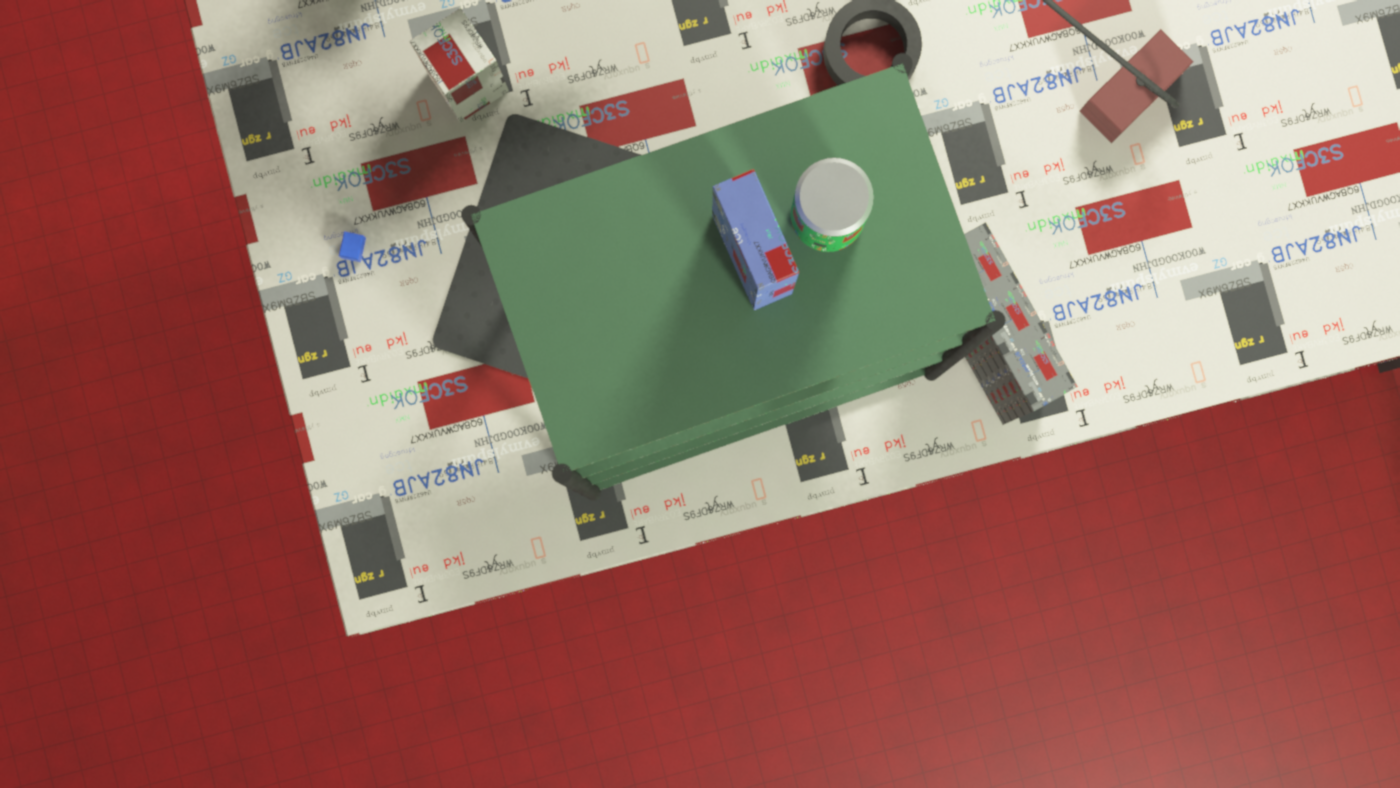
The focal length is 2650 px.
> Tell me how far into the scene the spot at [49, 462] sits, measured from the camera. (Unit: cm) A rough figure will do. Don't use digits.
three hundred seventy-eight centimetres
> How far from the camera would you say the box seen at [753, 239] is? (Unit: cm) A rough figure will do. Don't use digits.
two hundred sixteen centimetres
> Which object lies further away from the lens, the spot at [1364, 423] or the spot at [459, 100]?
the spot at [1364, 423]
